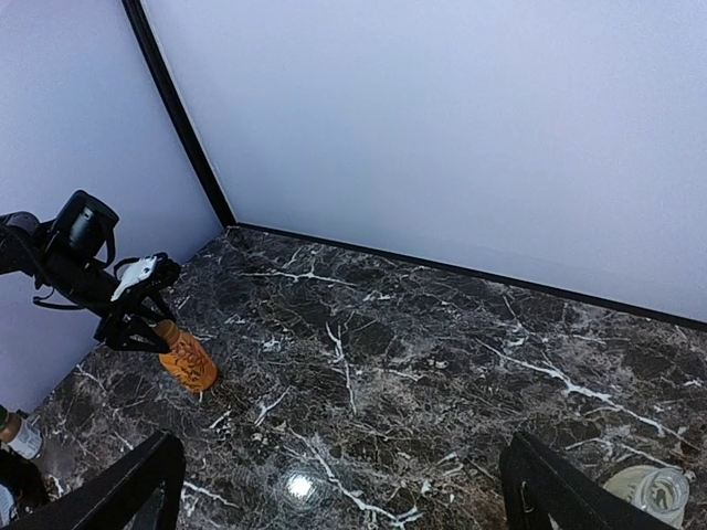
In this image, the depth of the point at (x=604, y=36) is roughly 28.1 cm.
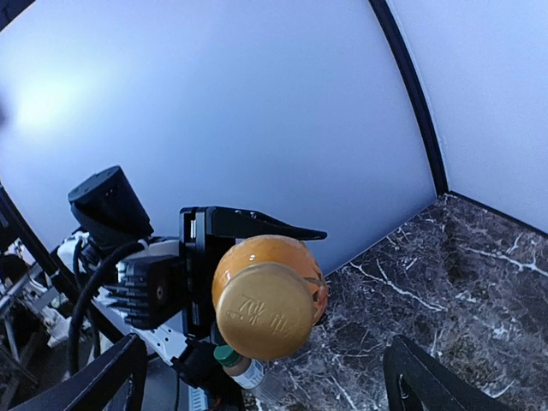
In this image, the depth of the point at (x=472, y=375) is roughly 32.3 cm.
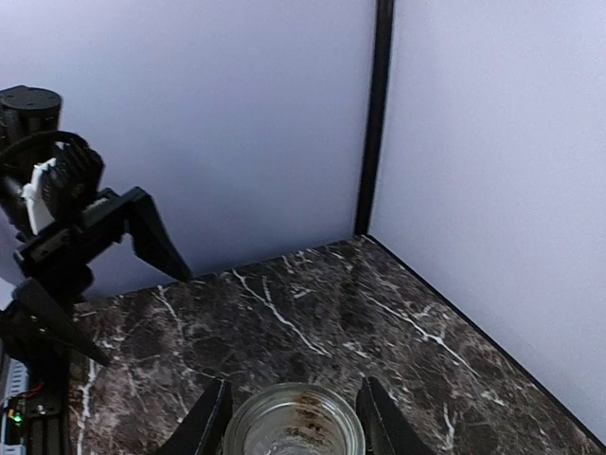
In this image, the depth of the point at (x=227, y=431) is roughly 8.1 cm.
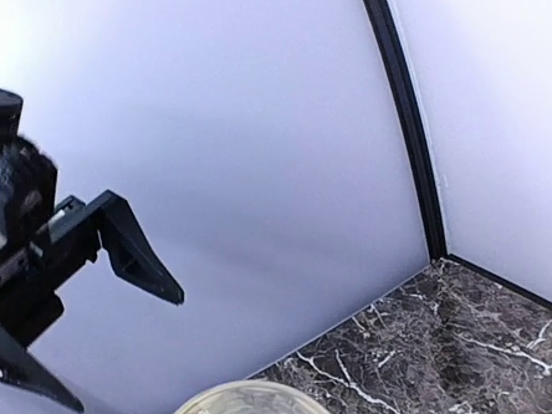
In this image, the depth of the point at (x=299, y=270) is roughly 73.3 cm.
